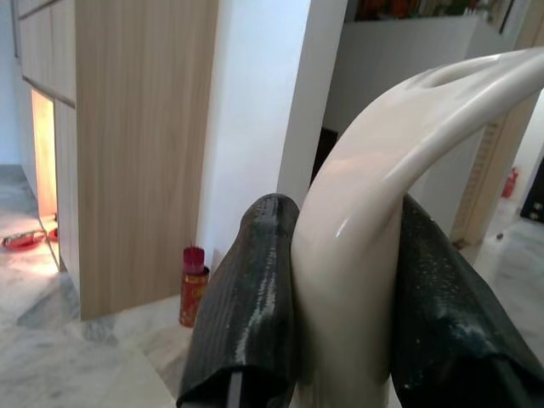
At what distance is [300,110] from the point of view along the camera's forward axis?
3.127ft

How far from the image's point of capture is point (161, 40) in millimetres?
1045

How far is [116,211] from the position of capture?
1138 millimetres

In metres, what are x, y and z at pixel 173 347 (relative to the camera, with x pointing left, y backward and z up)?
(0.333, -1.153, -0.499)

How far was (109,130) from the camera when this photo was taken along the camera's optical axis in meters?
1.041

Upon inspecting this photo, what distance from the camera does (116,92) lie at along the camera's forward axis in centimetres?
101.5

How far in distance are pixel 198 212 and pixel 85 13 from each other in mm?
733

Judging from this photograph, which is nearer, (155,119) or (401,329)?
(401,329)

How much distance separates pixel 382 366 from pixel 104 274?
50.91 inches

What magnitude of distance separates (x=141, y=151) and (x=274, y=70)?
50.7 centimetres

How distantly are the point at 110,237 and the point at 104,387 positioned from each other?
1.478 ft

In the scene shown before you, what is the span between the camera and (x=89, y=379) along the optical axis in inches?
38.49

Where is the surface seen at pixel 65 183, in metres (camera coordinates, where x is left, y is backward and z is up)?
(0.738, -1.215, 0.057)

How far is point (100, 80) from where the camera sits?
98.1 cm

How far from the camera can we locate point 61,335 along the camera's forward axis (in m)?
1.119

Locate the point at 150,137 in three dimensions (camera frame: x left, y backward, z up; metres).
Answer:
(0.403, -1.126, 0.203)

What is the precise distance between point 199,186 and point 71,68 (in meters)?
0.554

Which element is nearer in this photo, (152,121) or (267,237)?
(267,237)

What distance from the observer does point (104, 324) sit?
119.8 centimetres

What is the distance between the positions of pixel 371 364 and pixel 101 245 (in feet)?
4.066

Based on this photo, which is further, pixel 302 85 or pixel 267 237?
pixel 302 85
